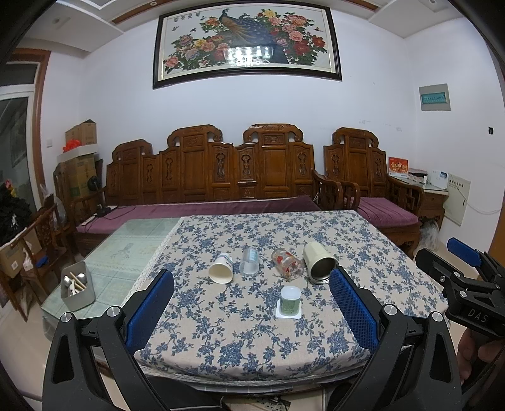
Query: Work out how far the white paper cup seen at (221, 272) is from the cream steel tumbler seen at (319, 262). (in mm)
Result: 284mm
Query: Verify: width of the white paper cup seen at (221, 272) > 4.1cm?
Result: Yes
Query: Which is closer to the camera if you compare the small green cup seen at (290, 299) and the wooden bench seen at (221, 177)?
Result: The small green cup
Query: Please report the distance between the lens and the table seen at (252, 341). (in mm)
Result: 355mm
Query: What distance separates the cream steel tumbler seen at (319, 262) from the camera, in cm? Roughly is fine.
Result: 53cm
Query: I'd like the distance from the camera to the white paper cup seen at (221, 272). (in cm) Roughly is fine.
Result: 53cm
